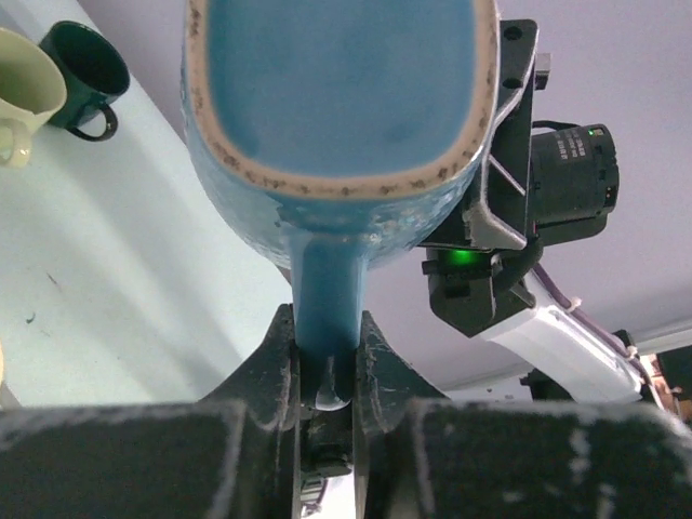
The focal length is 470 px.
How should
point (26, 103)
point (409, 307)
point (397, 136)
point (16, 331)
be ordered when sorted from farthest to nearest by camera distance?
point (409, 307) → point (26, 103) → point (16, 331) → point (397, 136)

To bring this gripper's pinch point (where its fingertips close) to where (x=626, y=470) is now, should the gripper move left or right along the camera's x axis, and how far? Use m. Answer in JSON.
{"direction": "right", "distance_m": 0.022}

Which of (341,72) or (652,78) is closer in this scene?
(341,72)

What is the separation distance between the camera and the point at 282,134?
71mm

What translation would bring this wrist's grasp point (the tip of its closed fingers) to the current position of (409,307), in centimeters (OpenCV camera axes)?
(11.8, 6.9, 69.8)

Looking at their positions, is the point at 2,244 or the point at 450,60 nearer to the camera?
the point at 450,60

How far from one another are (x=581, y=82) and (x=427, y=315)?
0.440 m

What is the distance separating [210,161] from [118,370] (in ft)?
1.584

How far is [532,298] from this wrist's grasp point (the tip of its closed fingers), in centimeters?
24.3

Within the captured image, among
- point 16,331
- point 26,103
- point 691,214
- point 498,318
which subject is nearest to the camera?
point 498,318

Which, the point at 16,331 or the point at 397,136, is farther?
the point at 16,331

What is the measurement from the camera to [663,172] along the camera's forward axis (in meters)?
0.662

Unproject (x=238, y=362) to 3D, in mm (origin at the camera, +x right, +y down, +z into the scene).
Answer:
(-148, 142, 634)

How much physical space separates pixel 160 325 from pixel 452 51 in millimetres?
543

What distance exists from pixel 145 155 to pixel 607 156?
1.856 ft

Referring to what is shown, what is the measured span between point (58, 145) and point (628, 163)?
744 mm

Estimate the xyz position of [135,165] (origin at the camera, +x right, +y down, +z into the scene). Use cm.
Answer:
(-27.7, -12.3, 60.8)

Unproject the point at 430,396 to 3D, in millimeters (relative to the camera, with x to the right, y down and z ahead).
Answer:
(15, 23, 80)

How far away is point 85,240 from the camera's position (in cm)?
50.8

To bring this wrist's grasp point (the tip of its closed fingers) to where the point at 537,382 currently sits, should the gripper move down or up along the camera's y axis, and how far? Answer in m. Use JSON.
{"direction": "down", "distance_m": 0.113}

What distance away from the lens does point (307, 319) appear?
9.6 centimetres

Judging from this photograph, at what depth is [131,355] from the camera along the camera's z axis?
19.79 inches

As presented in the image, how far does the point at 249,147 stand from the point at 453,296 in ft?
0.871

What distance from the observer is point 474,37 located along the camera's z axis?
7.4 centimetres

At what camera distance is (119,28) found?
2.244 feet

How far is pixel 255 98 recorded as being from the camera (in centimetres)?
7.1

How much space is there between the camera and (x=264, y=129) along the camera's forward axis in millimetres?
71
